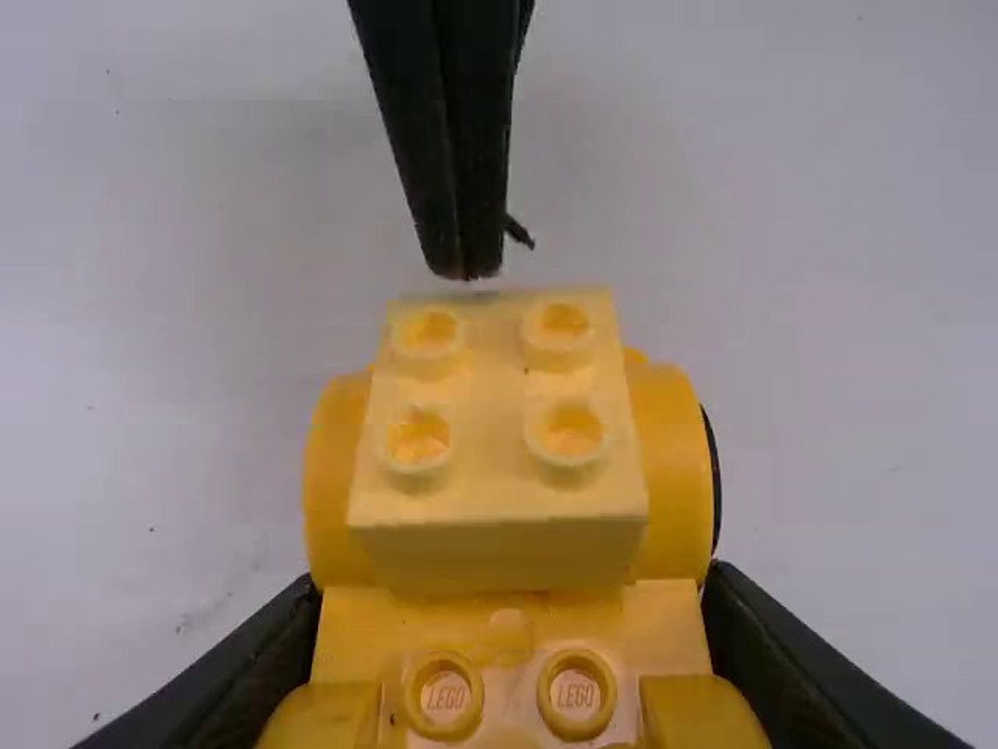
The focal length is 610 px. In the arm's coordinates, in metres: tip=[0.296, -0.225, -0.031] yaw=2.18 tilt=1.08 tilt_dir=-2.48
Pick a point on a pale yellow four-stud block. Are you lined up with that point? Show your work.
Pale yellow four-stud block: pixel (499, 414)
Going straight down, the gripper lands at: (515, 601)
Error right in the picture ≈ 0.002 m
Error up in the picture ≈ 0.011 m
Picture right, in the arm's axes = (cos(yaw), sin(yaw)) = (cos(2.18), sin(2.18)) = (-0.572, 0.820)
Picture up, in the arm's axes = (-sin(yaw), cos(yaw)) = (-0.820, -0.572)
Move = error right × picture right + error up × picture up = 0.002 × (-0.572, 0.820) + 0.011 × (-0.820, -0.572) = (-0.010, -0.005) m
New position = tip + move = (0.296, -0.225) + (-0.010, -0.005) = (0.286, -0.230) m
Distance to move = √((-0.010)² + (-0.005)²) = 0.011 m
Lined up (within 0.02 m)? 0.011 < 0.02, so yes
